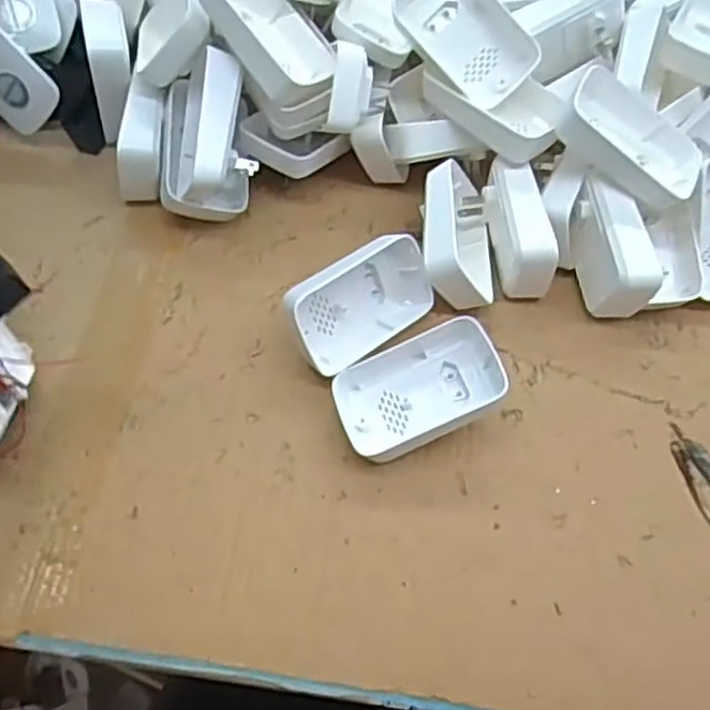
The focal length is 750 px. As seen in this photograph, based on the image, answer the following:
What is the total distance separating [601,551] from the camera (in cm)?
42.8

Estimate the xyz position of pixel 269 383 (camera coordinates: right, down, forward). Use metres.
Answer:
(-0.054, 0.018, 0.471)

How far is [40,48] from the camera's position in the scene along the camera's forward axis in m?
0.556

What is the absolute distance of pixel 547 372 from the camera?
48.3 cm

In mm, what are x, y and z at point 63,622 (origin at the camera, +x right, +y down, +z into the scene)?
(-154, 142, 397)

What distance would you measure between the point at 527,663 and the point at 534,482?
10.2 cm

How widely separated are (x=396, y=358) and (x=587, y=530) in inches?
5.86

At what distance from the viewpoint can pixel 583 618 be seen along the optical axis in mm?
411

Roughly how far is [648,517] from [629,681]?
3.51 inches

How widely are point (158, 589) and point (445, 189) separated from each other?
0.978ft

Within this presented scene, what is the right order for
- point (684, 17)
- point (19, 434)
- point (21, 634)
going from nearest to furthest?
point (21, 634) < point (19, 434) < point (684, 17)

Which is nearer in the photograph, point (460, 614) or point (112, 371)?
point (460, 614)

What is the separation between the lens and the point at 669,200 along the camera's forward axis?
0.468 m

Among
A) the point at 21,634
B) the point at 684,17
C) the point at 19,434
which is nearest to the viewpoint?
the point at 21,634

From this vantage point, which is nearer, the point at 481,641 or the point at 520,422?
the point at 481,641

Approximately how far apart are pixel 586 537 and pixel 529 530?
33 millimetres

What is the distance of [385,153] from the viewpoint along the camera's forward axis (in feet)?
1.696

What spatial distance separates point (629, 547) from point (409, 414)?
0.476 feet

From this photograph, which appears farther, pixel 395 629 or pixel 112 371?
pixel 112 371

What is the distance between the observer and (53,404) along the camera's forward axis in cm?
45.8

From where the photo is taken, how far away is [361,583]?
0.413 meters

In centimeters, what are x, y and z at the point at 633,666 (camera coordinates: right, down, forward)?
(14.8, 16.6, 40.2)

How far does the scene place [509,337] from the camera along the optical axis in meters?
0.492
